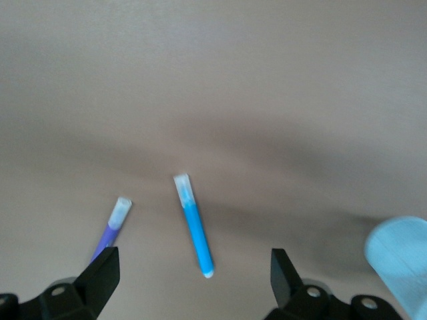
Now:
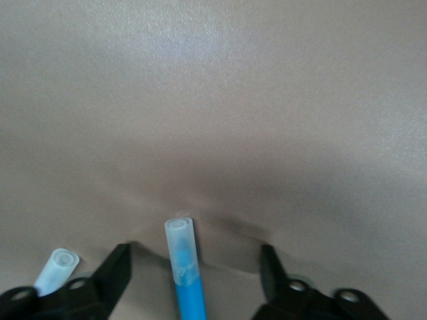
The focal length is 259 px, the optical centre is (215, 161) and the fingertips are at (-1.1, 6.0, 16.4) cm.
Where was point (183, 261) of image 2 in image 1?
[185, 196]
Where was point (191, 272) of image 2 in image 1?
[190, 200]
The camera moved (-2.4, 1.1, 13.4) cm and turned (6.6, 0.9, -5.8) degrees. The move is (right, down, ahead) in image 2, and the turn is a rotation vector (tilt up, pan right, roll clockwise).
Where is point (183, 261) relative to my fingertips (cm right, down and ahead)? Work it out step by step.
In image 1: (185, 196)
Lens distortion: small
With the camera's turn undone = (185, 196) rotated by (-6.6, -0.9, 5.8) degrees = (175, 224)
Disparity in y = 224 - 261 = -37 px
Pixels from centre = 224 - 161 = 63 px
Depth = (focal length * move down - pixels from centre * move ahead) / disparity = (259 * 1.1 - 63 * 13.4) / (-37) = (284.9 - 844.2) / (-37) = -559.3 / (-37) = 15.1 cm
Right of the camera = (x - centre x) * depth / focal length = (183 - 215) * 15.1 / 259 = -1.9 cm
Down from the camera = (y - centre y) * depth / focal length = (261 - 161) * 15.1 / 259 = 5.8 cm
Offset = (right, down, depth) - fingertips = (-1.9, 5.8, 15.1) - (-1.1, 6.0, 16.4) = (-0.8, -0.2, -1.3) cm
Between the fingers? yes
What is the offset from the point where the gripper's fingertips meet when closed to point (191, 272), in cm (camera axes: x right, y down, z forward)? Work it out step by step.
In image 1: (190, 200)
Lens distortion: small
With the camera's turn undone = (190, 200) rotated by (-6.6, -0.9, 5.8) degrees = (180, 228)
Disparity in y = 228 - 272 = -44 px
Pixels from centre = 228 - 161 = 67 px
Depth = (focal length * move down - pixels from centre * move ahead) / disparity = (259 * 1.1 - 67 * 13.4) / (-44) = (284.9 - 897.8) / (-44) = -612.9 / (-44) = 13.9 cm
Right of the camera = (x - centre x) * depth / focal length = (191 - 215) * 13.9 / 259 = -1.3 cm
Down from the camera = (y - centre y) * depth / focal length = (272 - 161) * 13.9 / 259 = 6.0 cm
Offset = (right, down, depth) - fingertips = (-1.3, 6.0, 13.9) - (-1.1, 6.0, 16.4) = (-0.2, 0.0, -2.5) cm
Between the fingers? yes
